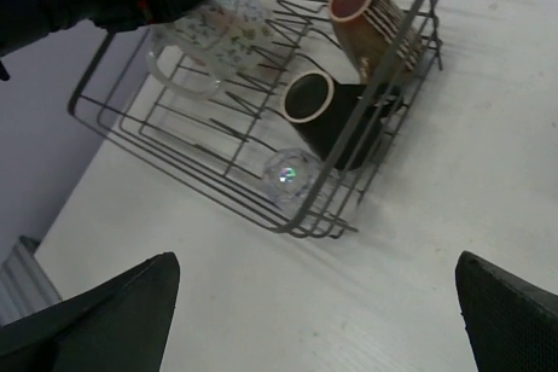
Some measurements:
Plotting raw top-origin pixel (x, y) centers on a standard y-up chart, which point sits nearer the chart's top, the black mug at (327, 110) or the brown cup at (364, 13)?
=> the black mug
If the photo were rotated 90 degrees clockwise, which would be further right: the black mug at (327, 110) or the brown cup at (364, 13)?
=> the brown cup
